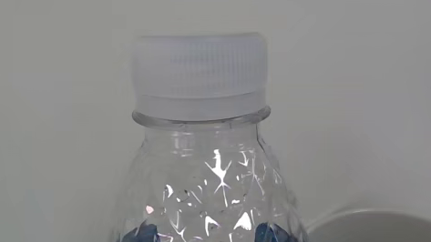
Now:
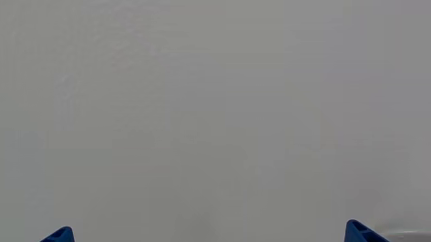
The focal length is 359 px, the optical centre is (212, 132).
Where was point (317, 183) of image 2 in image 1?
[289, 174]
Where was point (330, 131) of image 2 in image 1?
[299, 131]
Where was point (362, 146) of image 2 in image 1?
[326, 141]
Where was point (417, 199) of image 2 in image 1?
[376, 181]
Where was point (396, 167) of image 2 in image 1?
[357, 157]
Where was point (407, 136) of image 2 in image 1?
[365, 130]
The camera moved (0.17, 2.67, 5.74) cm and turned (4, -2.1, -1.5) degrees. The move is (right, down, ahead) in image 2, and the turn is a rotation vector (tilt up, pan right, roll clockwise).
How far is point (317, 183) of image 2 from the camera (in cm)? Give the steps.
In image 1: (289, 174)
Lens distortion: small
Without the rotation = (289, 174) rotated by (-4, 2.1, 1.5) degrees = (302, 202)
Parallax in y = 202 - 183 = 19 px
Pixels from centre = 202 - 132 = 70 px
Depth = (focal length × move down - pixels from centre × move ahead) / parallax = (359 × 2.67 - 70 × 5.74) / 19 = (958.53 - 401.8) / 19 = 556.73 / 19 = 29.3 cm
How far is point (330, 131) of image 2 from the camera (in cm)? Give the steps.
In image 1: (299, 131)
Lens distortion: small
Without the rotation = (299, 131) rotated by (-4, 2.1, 1.5) degrees = (313, 159)
Parallax in y = 159 - 131 = 28 px
Pixels from centre = 159 - 132 = 27 px
Depth = (focal length × move down - pixels from centre × move ahead) / parallax = (359 × 2.67 - 27 × 5.74) / 28 = (958.53 - 154.98) / 28 = 803.55 / 28 = 28.7 cm
